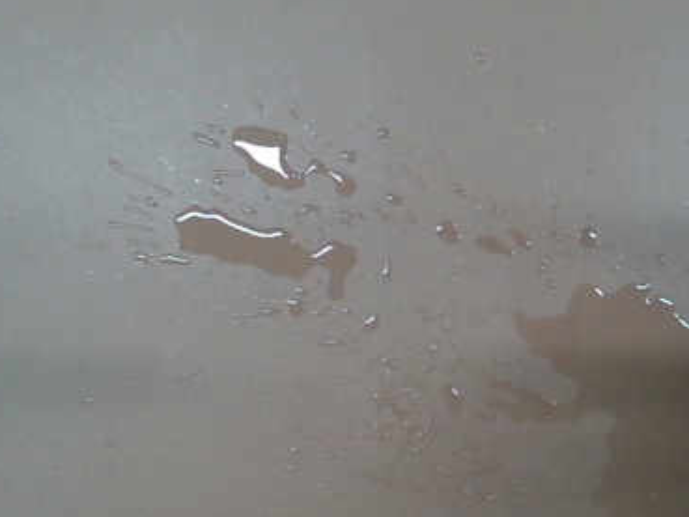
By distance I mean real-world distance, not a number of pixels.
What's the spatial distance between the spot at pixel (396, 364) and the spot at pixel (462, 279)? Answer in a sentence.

I get 7.2 cm.

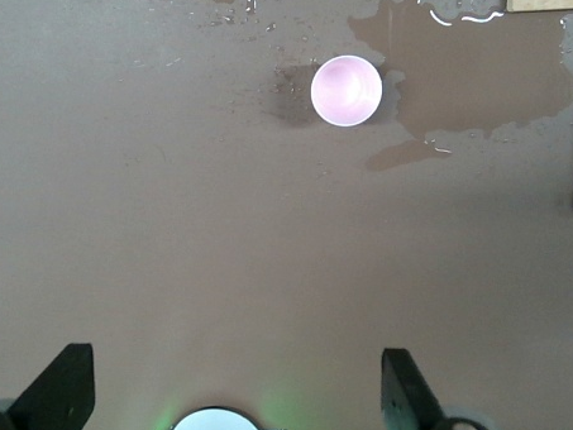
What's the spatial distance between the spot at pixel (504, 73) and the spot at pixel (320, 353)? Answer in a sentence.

I get 45.6 cm.

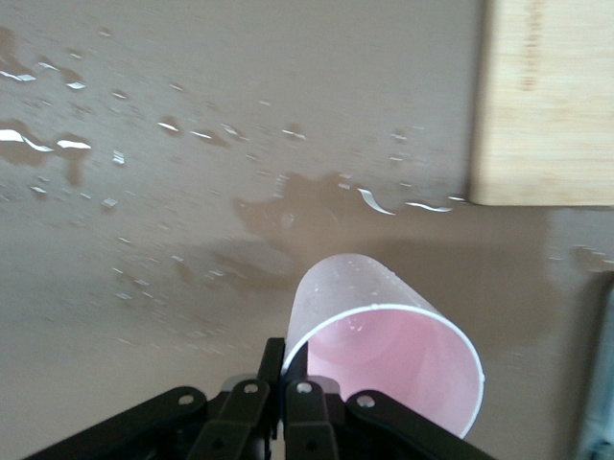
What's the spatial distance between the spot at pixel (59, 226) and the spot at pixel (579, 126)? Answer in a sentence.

I get 40.1 cm.

